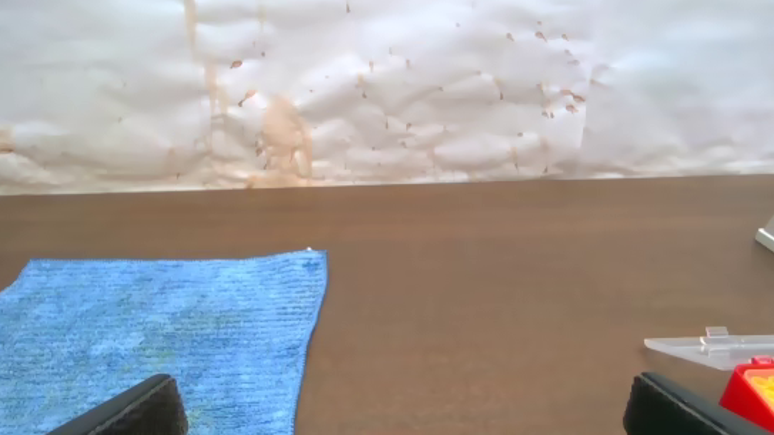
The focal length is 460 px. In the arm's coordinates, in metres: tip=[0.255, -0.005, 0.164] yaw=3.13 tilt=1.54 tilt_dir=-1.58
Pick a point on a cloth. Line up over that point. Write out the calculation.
Cloth: at (94, 324)
Going straight down, the gripper lands: below the image
Error right in the image ~ -0.260 m
Error up in the image ~ 0.209 m
Image right, in the arm's axes = (cos(yaw), sin(yaw)) = (cos(3.13), sin(3.13)) = (-1.000, 0.012)
Image up, in the arm's axes = (-sin(yaw), cos(yaw)) = (-0.012, -1.000)
Move = error right * image right + error up * image up = -0.260 * (-1.000, 0.012) + 0.209 * (-0.012, -1.000) = (0.257, -0.212) m
New position = tip + move = (0.255, -0.005) + (0.257, -0.212) = (0.512, -0.217) m
Distance to move = sqrt(0.257**2 + (-0.212)**2) = 0.333 m
Lined up already (within 0.02 m)? 0.333 >= 0.02, so no
